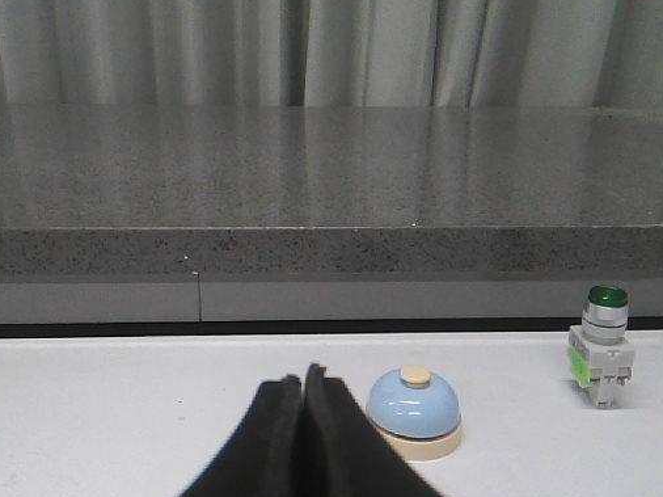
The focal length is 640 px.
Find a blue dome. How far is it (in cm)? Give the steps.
Position in the image: (405, 409)
Edges: (369, 401), (458, 408)
Size in the image = sqrt((458 - 369)^2 + (408 - 401)^2) = 89 px
True size ≈ 5.6 cm
Distance from the camera = focal length * true size / size in the image = 640 * 5.6 / 89 = 40.3 cm
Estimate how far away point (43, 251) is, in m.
0.506
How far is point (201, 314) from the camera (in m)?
0.549
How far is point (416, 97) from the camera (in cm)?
108.8
